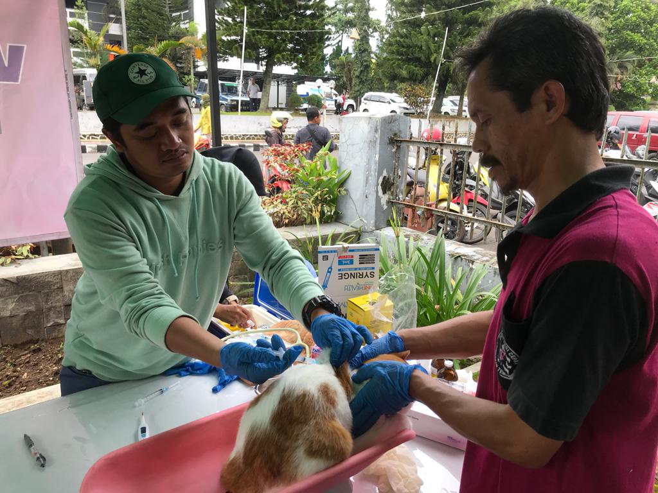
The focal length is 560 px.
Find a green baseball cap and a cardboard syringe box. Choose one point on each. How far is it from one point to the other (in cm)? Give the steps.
Green baseball cap: at (135, 87), depth ≈ 115.5 cm
Cardboard syringe box: at (348, 271), depth ≈ 168.3 cm
Gap across the image ≈ 61.1 cm
Depth gap = 168.3 − 115.5 = 52.8 cm
Straight-line distance = √(gap across the image² + depth gap²) = √(61.1² + 52.8²) = 80.8 cm
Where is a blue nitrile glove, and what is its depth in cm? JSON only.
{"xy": [255, 361], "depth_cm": 105.9}
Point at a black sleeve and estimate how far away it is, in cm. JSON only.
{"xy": [576, 345], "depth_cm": 77.8}
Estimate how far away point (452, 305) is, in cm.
237.3
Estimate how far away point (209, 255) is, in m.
1.34
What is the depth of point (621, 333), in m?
0.78
